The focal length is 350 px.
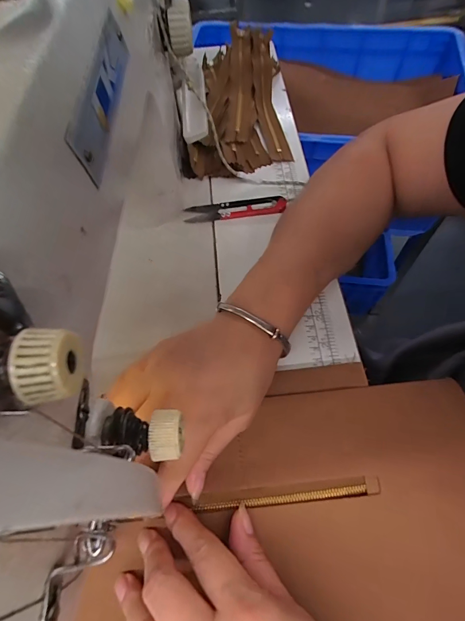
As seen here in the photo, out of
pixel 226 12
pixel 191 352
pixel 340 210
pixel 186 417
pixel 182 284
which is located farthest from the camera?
pixel 226 12

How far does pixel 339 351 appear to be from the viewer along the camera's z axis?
0.955 feet

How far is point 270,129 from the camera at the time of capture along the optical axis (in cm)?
41.8

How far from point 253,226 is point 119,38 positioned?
0.205 m

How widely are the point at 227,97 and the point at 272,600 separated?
47.3 cm

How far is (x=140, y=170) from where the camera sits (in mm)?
296

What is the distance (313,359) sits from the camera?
0.290 meters

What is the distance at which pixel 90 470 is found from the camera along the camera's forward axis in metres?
0.115

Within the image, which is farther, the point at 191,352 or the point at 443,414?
the point at 443,414

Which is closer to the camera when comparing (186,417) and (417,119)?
(186,417)

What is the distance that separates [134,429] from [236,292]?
0.138 metres

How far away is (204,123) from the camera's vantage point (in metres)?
0.327

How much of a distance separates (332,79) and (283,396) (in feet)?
2.155

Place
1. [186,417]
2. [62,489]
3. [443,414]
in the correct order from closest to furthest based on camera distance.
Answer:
[62,489] → [186,417] → [443,414]

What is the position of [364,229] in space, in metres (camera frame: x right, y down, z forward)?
(0.109, -0.067, 0.289)

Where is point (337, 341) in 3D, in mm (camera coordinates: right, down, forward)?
(89, 26, 295)

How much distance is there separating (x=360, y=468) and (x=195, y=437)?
123mm

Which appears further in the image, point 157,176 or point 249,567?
point 157,176

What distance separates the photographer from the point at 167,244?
0.350m

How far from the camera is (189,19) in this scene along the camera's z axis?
0.276 m

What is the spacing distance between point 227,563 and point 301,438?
96 mm

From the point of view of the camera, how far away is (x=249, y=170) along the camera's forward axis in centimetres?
39.4

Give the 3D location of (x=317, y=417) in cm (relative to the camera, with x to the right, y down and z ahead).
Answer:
(6.5, 8.1, 26.6)
